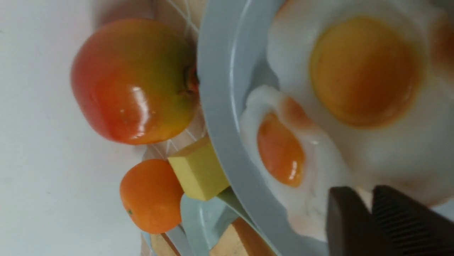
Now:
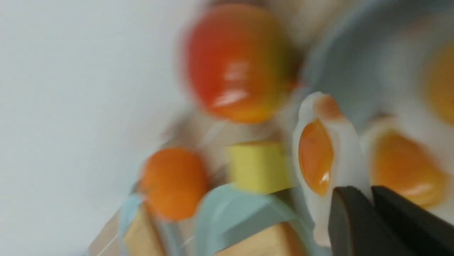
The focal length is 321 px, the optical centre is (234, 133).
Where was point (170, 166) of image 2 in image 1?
[136, 188]
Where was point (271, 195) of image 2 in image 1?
[222, 195]
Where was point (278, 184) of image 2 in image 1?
[220, 186]
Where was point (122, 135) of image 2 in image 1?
[88, 170]
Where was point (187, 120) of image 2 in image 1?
hidden
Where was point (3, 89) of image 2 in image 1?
out of view
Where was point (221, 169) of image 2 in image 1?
hidden
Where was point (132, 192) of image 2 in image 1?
hidden
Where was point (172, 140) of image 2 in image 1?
[144, 152]
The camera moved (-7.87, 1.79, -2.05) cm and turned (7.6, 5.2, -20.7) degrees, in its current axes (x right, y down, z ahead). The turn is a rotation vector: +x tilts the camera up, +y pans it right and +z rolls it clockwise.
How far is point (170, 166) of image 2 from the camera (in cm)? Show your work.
In image 1: (136, 188)
Lens distortion: small
Corrected for the turn = (136, 188) rotated by (-7.6, -5.2, 20.7) degrees = (79, 188)
Disparity in x = 79 - 170 = -91 px
Pixels from centre = 79 - 234 = -155 px
Depth = (focal length * move right - pixels from centre * move ahead) / disparity = (321 * (-7.87) - (-155) * (-2.05)) / (-91) = (-2526.27 - 317.75) / (-91) = -2844.02 / (-91) = 31.3 cm
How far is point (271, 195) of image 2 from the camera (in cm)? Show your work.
In image 1: (222, 195)
Lens distortion: small
Corrected for the turn = (222, 195) rotated by (-7.6, -5.2, 20.7) degrees = (162, 227)
Disparity in x = 162 - 271 = -109 px
Pixels from centre = 162 - 234 = -72 px
Depth = (focal length * move right - pixels from centre * move ahead) / disparity = (321 * (-7.87) - (-72) * (-2.05)) / (-109) = (-2526.27 - 147.6) / (-109) = -2673.87 / (-109) = 24.5 cm
